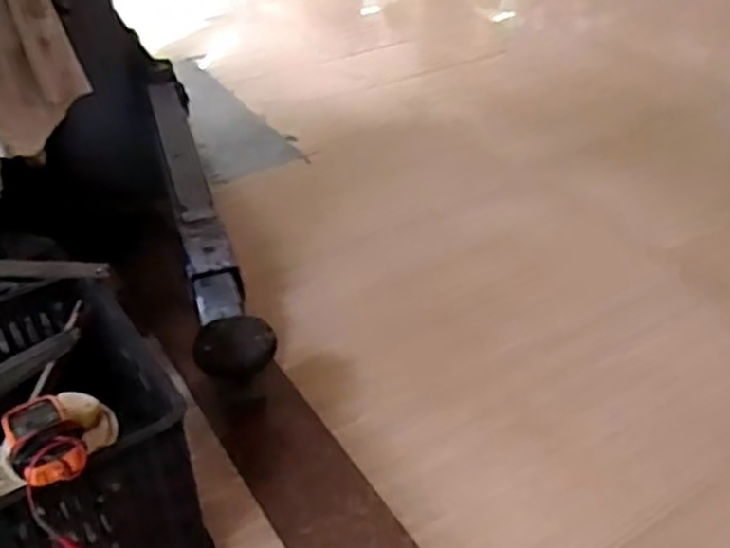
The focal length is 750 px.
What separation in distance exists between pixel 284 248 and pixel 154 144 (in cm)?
39.9

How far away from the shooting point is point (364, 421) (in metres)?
1.16

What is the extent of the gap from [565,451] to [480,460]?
13.8 centimetres

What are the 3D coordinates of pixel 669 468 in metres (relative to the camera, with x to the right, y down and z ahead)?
(0.469, 0.300, 1.150)

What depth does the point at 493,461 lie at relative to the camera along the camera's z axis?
3.657 ft

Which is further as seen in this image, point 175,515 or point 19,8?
point 19,8

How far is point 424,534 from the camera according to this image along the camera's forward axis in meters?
1.02

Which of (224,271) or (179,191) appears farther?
(179,191)

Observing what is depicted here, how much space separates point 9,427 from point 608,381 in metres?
0.93

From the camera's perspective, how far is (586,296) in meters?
1.58

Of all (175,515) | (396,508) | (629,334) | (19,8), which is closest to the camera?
(175,515)

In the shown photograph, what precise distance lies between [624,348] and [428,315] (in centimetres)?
36.8

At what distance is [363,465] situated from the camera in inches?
43.87

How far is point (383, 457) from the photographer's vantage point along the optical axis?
1107mm

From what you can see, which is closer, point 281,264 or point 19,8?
point 19,8

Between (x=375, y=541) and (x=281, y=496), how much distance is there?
0.562ft

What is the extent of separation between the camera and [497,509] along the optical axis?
1.05 metres

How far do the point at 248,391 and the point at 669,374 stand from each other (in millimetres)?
719

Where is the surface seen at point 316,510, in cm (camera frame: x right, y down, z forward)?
(-7.0, 34.1, 107.8)

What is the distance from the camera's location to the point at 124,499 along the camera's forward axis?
0.86 metres

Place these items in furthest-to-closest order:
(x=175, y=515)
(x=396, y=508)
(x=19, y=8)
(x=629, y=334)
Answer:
(x=629, y=334)
(x=19, y=8)
(x=396, y=508)
(x=175, y=515)

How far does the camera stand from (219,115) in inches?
87.80

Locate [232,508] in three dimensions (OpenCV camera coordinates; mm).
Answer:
(-186, 331, 1053)
